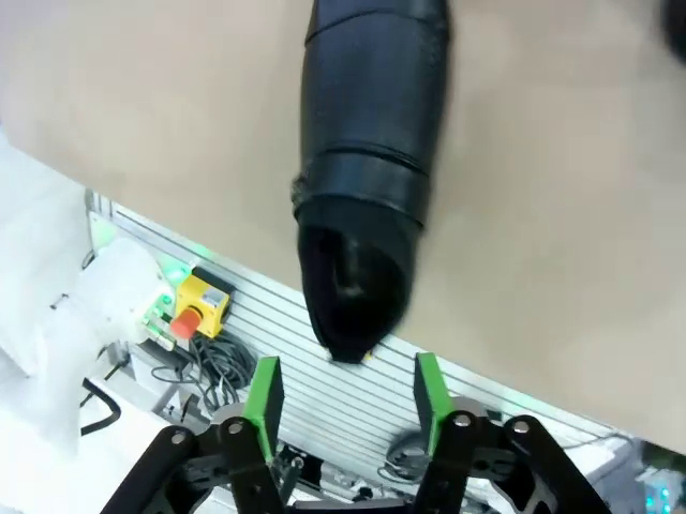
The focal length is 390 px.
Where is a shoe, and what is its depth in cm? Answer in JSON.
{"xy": [370, 160], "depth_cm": 18.2}
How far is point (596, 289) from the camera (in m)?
0.262
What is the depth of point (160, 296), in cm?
60.3
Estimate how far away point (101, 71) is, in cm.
28.4
